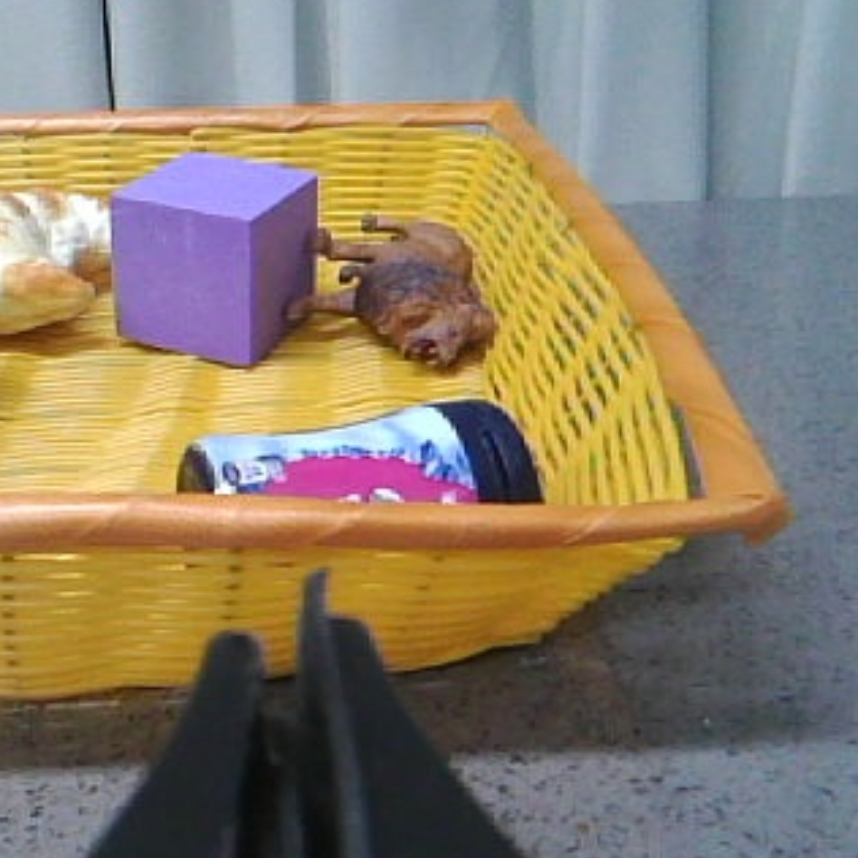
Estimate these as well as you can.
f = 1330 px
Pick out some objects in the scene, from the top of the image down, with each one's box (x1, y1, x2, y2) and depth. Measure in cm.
1. purple cube: [111, 152, 318, 367], 48.1 cm
2. brown plush toy: [288, 214, 497, 369], 48.4 cm

